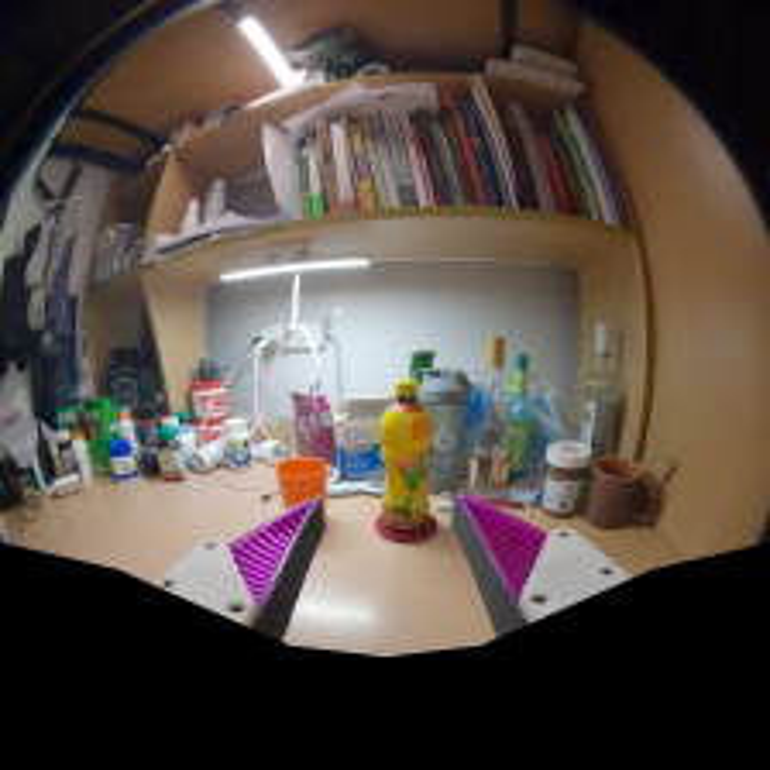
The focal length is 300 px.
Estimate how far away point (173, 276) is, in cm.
57.0
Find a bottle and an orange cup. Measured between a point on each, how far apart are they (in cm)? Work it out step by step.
Bottle: pixel (403, 427), depth: about 35.6 cm
Orange cup: pixel (300, 479), depth: about 37.7 cm
Gap across the image: about 15.5 cm
Depth gap = 37.7 - 35.6 = 2.1 cm
Total distance = sqrt(gap across the image^2 + depth gap^2) = sqrt(15.5^2 + 2.1^2) = 15.6 cm
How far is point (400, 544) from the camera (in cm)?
36.8
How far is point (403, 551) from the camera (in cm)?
35.1
